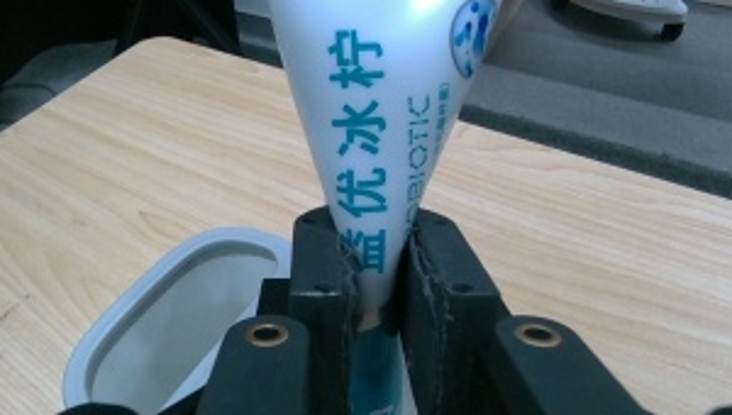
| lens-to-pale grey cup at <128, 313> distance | 15 centimeters. |
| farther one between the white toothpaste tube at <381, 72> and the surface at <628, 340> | The surface at <628, 340>. |
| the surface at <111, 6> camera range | 140 centimeters. |
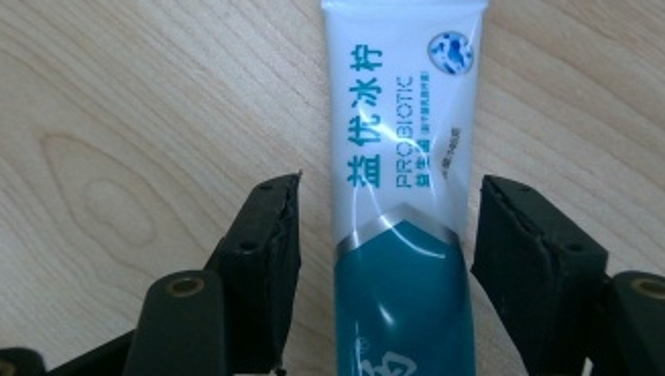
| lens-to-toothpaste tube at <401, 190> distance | 11 centimeters. |
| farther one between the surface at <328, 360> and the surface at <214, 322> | The surface at <328, 360>. |
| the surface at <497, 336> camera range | 12 centimeters. |
